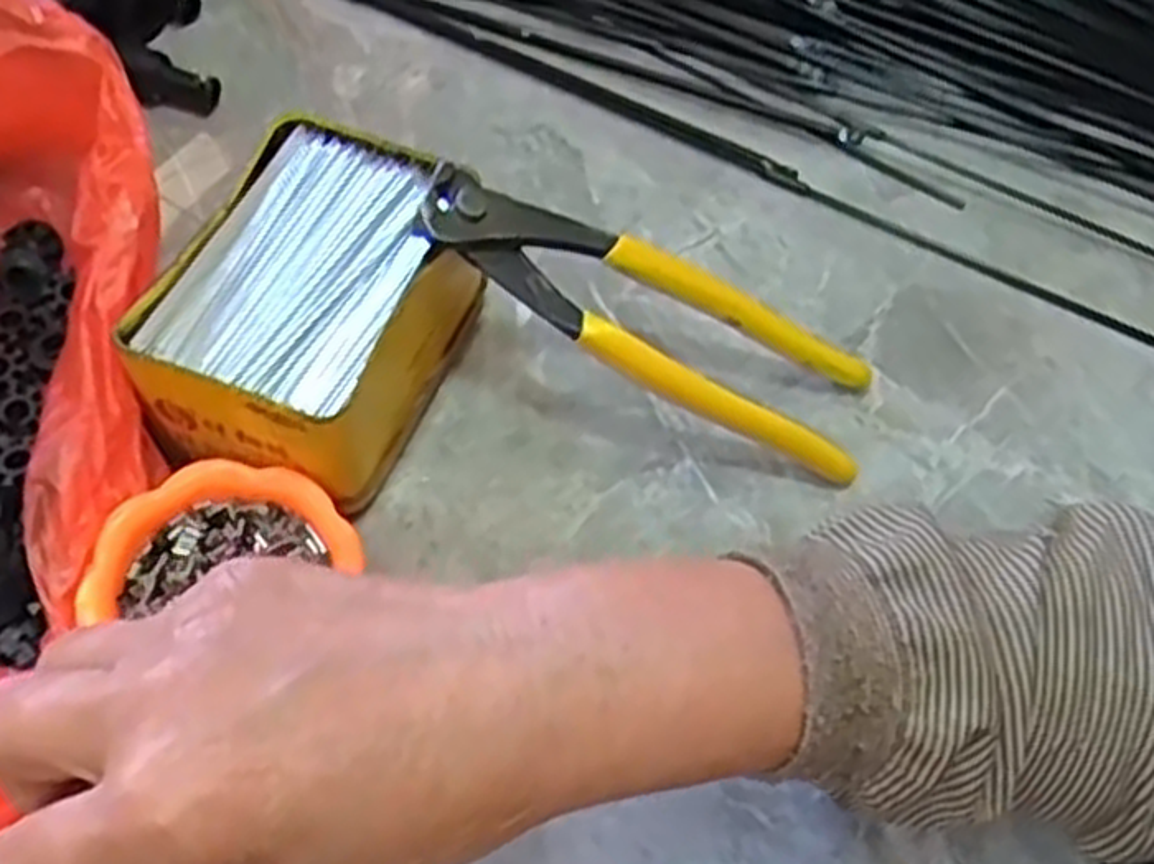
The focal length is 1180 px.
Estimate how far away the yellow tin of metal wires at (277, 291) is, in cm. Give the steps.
Edges: (365, 134), (182, 459)
Actual size ≈ 12.3 cm
Apparent size = √((365 - 182)² + (459 - 134)²) = 373 px
Depth = focal length × actual size / apparent size = 1180 × 12.3 / 373 = 38.9 cm
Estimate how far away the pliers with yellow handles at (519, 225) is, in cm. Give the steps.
Edges: (434, 173), (864, 387)
Actual size ≈ 15.7 cm
Apparent size = √((864 - 434)² + (387 - 173)²) = 480 px
Depth = focal length × actual size / apparent size = 1180 × 15.7 / 480 = 38.6 cm
